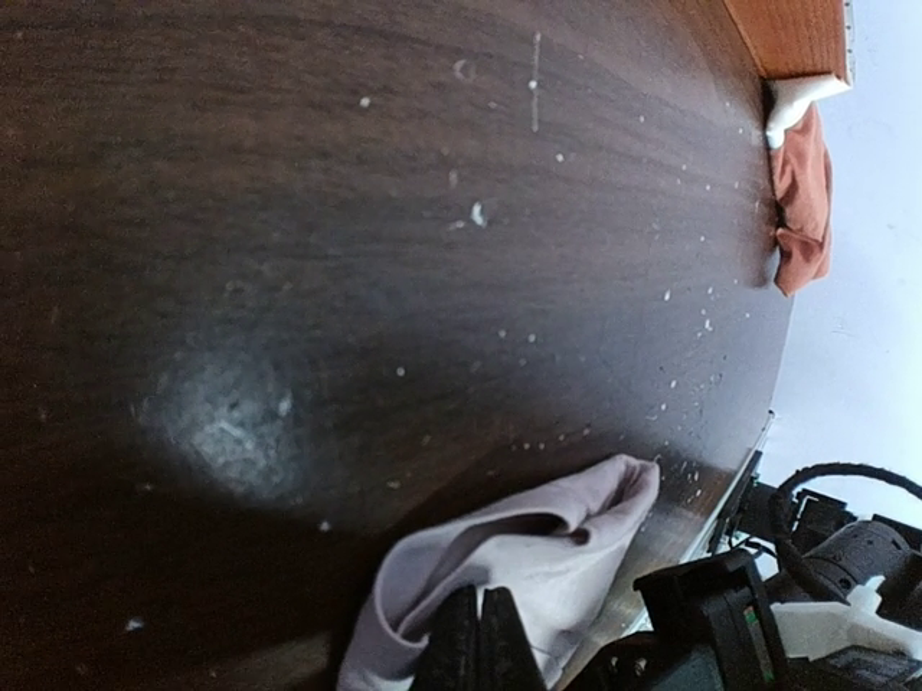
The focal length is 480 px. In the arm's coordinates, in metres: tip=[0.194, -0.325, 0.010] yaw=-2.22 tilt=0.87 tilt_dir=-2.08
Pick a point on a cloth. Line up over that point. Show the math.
Cloth: pixel (552, 543)
Where the gripper would land: (462, 596)
Offset right in the picture ≈ 0.020 m
Offset up in the picture ≈ 0.007 m
Picture right, in the arm's axes = (cos(yaw), sin(yaw)) = (cos(-2.22), sin(-2.22)) = (-0.605, -0.797)
Picture up, in the arm's axes = (-sin(yaw), cos(yaw)) = (0.797, -0.605)
Move = offset right · picture right + offset up · picture up = 0.020 · (-0.605, -0.797) + 0.007 · (0.797, -0.605) = (-0.007, -0.020) m
Target = tip + move = (0.194, -0.325) + (-0.007, -0.020) = (0.187, -0.345) m
Length of the move = √((-0.007)² + (-0.020)²) = 0.021 m
Lined up before moving (within 0.02 m)? 0.021 ≥ 0.02, so no
